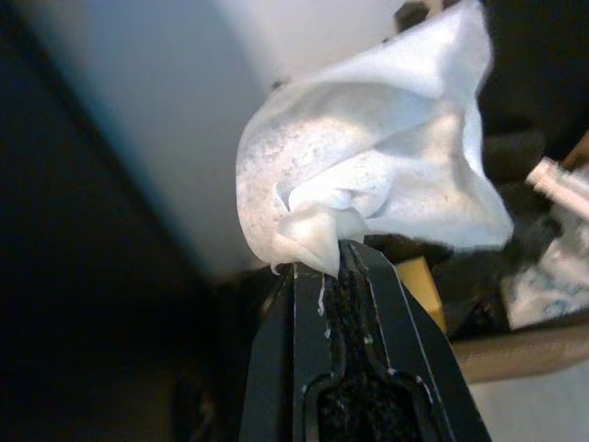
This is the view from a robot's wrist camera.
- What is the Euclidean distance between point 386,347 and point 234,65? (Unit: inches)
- 17.2 in
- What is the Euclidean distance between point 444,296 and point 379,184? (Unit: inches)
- 17.4 in
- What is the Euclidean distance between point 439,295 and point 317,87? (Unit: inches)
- 17.9 in
